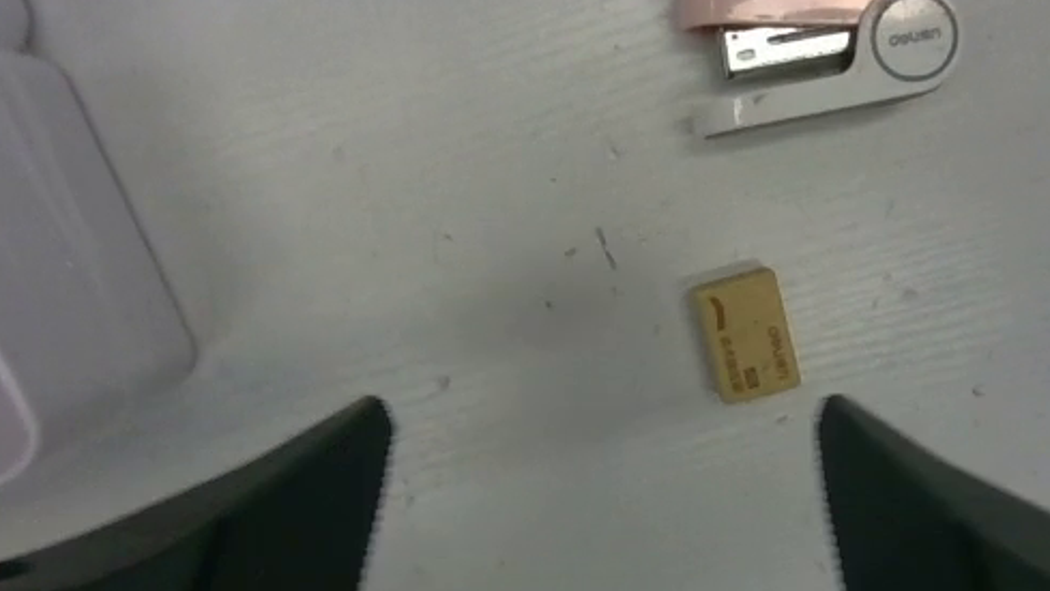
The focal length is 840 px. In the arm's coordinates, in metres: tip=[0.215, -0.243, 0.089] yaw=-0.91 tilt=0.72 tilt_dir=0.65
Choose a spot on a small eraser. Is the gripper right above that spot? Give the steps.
Small eraser: at (741, 314)
Where the gripper would land: (601, 374)
Gap right in the picture ≈ 0.037 m
Gap up in the picture ≈ 0.018 m
Picture right, in the arm's axes = (cos(yaw), sin(yaw)) = (cos(-0.91), sin(-0.91)) = (0.614, -0.790)
Picture up, in the arm's axes = (-sin(yaw), cos(yaw)) = (0.790, 0.614)
Move = gap right × picture right + gap up × picture up = 0.037 × (0.614, -0.790) + 0.018 × (0.790, 0.614) = (0.037, -0.018) m
Target = tip + move = (0.215, -0.243) + (0.037, -0.018) = (0.252, -0.261) m
Length of the move = √(0.037² + (-0.018)²) = 0.041 m
Lined up (within 0.02 m)? 0.041 ≥ 0.02, so no
